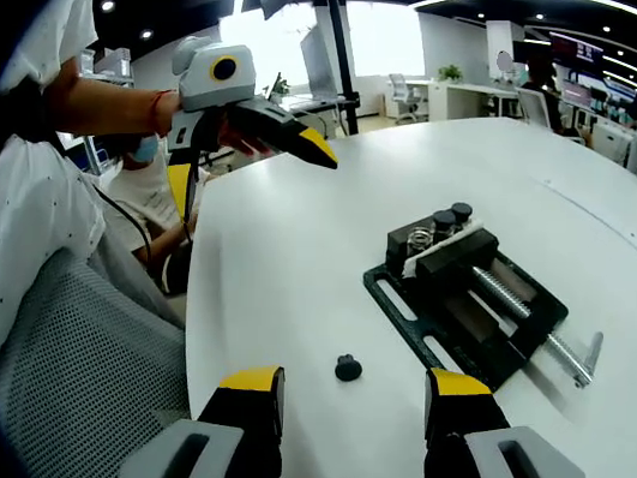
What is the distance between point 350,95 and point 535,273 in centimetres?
84.4

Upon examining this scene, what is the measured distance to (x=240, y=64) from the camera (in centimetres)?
19.8

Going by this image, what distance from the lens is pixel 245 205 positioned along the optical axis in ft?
1.38

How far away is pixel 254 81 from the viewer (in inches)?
8.83

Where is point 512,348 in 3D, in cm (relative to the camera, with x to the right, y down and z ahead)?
(12.5, 7.2, 11.9)

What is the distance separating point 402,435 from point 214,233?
13.86 inches

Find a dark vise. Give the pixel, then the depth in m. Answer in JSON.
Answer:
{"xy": [463, 286], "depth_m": 0.175}

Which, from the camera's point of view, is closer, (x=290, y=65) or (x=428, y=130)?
(x=428, y=130)

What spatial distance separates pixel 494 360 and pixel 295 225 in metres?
0.28

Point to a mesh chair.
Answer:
(71, 390)

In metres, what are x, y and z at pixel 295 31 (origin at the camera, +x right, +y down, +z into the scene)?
(-0.503, -3.493, 3.237)

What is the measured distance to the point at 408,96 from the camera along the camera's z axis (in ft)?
11.49

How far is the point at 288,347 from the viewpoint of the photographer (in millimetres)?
190

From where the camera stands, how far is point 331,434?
5.02 inches

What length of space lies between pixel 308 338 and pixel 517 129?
943mm

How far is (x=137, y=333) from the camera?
182 millimetres

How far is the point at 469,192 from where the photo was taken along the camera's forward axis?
32.3 centimetres

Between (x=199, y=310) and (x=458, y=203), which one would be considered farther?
(x=199, y=310)
